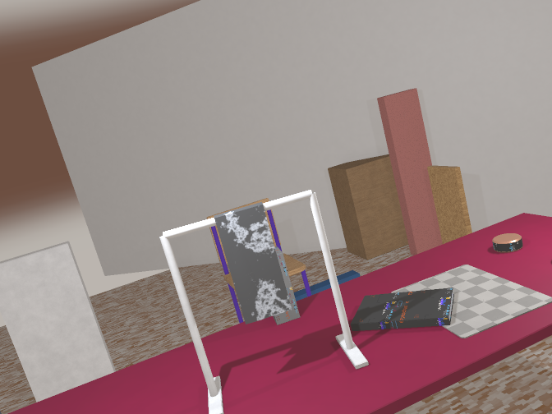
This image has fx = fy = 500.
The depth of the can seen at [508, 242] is 4.8 ft.
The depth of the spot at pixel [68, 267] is 8.6 ft.
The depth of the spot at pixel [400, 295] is 4.4 ft.
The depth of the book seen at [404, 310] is 4.1 ft.
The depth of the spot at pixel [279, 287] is 3.6 ft.
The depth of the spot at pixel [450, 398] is 7.0 ft.
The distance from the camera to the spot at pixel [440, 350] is 3.5 ft.
